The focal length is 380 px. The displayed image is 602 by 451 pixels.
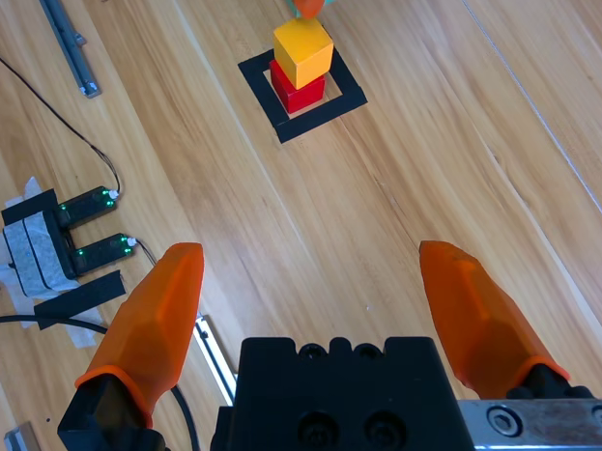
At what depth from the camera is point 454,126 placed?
398 mm

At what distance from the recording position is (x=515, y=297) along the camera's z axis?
36.9 cm

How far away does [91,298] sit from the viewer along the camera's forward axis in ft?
1.184

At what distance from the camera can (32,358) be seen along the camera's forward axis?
1.153 ft

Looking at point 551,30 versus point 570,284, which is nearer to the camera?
point 570,284

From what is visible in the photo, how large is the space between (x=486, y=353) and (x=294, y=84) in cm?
30.2

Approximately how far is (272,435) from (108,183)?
37.9cm

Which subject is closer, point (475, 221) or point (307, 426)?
point (307, 426)

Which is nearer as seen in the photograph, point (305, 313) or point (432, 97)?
point (305, 313)

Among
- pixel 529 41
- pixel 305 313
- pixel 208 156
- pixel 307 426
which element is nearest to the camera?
pixel 307 426

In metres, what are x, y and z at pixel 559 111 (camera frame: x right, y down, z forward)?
(0.273, -0.121, 0.402)

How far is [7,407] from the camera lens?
1.128 feet

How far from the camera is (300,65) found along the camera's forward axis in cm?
32.3

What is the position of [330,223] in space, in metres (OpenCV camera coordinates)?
(0.030, -0.002, 0.379)

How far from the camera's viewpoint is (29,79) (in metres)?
0.399

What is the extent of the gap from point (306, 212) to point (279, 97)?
0.414 feet

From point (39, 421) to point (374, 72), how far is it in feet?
1.565

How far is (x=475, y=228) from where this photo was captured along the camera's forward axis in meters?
0.380

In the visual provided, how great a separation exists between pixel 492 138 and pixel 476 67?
3.22 inches

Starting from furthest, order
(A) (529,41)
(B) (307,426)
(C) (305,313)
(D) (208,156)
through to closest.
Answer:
(A) (529,41) → (D) (208,156) → (C) (305,313) → (B) (307,426)

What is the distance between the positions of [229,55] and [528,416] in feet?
1.373

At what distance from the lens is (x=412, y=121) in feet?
1.307

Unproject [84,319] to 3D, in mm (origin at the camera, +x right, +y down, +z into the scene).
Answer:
(-209, 90, 359)
